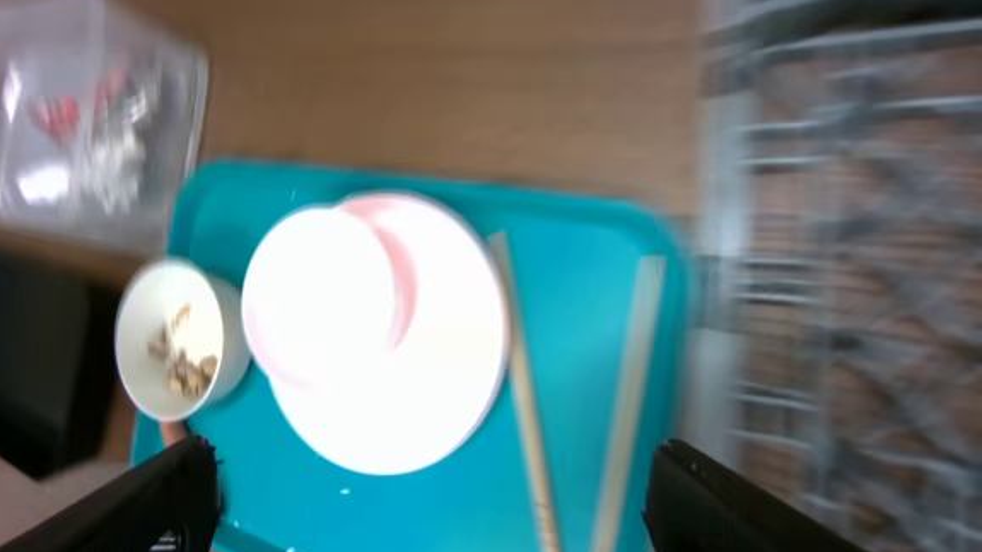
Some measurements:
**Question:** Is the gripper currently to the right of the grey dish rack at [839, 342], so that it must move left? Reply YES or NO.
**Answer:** NO.

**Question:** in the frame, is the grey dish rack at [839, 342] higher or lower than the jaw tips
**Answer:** The grey dish rack at [839, 342] is higher in the frame.

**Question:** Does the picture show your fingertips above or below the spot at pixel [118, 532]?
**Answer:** The fingertips appear above the spot at pixel [118, 532] in the picture.

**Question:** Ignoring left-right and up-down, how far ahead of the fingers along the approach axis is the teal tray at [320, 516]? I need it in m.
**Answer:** Roughly 0.217 meters.

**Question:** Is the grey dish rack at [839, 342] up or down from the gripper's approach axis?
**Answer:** It's down.

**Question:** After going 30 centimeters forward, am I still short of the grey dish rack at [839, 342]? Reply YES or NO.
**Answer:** NO.

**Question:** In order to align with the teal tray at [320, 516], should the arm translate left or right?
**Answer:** Looks like left.

